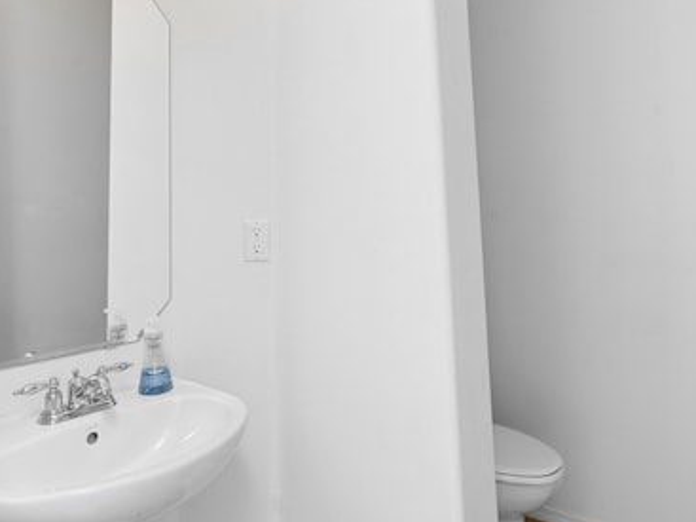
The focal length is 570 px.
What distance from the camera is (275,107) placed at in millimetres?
1516

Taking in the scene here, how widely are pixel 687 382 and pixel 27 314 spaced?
6.40ft

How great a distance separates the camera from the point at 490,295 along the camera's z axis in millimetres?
2353

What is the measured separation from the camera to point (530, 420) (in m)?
2.29

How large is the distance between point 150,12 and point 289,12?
1.19 ft

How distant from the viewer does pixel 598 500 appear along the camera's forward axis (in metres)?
2.15

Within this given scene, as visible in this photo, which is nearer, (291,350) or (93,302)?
(93,302)

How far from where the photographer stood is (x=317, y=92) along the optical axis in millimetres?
1398

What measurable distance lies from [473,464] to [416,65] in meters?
0.84

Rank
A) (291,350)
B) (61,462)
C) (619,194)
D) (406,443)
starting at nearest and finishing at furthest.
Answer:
(61,462) → (406,443) → (291,350) → (619,194)

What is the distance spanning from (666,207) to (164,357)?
65.2 inches

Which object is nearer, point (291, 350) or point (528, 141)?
point (291, 350)

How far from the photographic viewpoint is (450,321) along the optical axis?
1170 mm

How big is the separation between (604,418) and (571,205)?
78 cm

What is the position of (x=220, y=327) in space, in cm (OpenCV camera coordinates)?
(-32, 16, 145)

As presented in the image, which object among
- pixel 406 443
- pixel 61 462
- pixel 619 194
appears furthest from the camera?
pixel 619 194

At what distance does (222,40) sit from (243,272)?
0.59m

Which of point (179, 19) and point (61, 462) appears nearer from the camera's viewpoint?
point (61, 462)

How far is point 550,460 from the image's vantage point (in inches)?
72.0

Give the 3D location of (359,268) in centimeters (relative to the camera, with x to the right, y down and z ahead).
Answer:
(3, 1, 133)

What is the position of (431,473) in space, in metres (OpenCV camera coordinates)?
(0.18, 0.44, 1.23)

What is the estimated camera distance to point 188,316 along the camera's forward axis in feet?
4.54

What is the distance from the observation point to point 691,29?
179 centimetres
